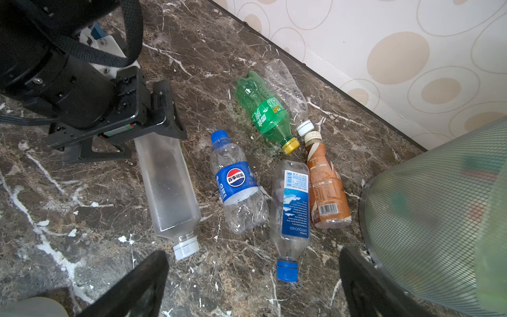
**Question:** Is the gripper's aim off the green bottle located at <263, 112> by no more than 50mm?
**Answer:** Yes.

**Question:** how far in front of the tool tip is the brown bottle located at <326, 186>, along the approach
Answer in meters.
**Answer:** About 0.168m, forward only.

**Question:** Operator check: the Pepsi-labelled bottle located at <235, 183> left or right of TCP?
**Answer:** Left, judging by the image.

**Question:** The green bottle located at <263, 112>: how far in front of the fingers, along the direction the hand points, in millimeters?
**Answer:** Something like 246mm.

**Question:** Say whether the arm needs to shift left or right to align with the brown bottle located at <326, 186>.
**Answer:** Right for the brown bottle located at <326, 186>.

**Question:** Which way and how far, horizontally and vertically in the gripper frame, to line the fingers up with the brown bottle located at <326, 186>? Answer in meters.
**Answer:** The gripper should go 0.119m to the right and 0.078m down.

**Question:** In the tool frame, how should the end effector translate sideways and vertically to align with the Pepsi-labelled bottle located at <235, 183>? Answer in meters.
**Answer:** Shift 0.022m to the left and 0.057m down.

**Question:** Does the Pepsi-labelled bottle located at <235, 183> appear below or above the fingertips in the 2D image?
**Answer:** The Pepsi-labelled bottle located at <235, 183> appears above the fingertips in the 2D image.

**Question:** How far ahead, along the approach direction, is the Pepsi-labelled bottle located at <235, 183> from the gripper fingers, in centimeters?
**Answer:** 14.7cm or so.

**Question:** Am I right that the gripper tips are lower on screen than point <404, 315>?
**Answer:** No.

